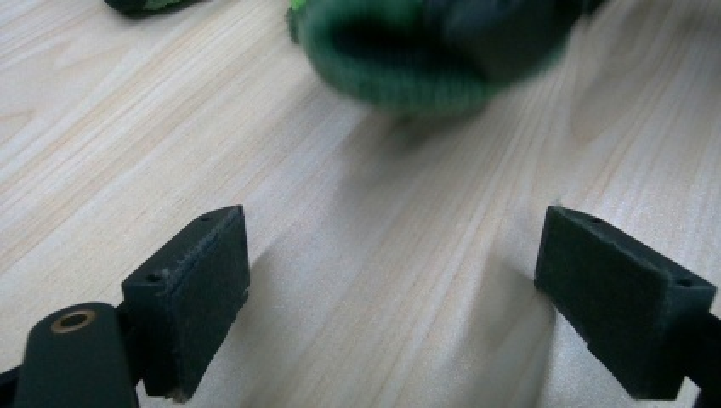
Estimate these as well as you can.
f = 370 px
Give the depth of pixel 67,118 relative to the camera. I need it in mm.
Depth: 132 millimeters.
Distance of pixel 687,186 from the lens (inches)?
About 4.7 inches from the camera.
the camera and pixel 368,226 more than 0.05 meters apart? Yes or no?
yes
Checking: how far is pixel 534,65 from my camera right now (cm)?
That's 7.4 centimeters.
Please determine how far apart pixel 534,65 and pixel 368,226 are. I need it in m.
Looks like 0.061 meters.
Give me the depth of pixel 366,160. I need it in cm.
Around 12.3 centimeters.
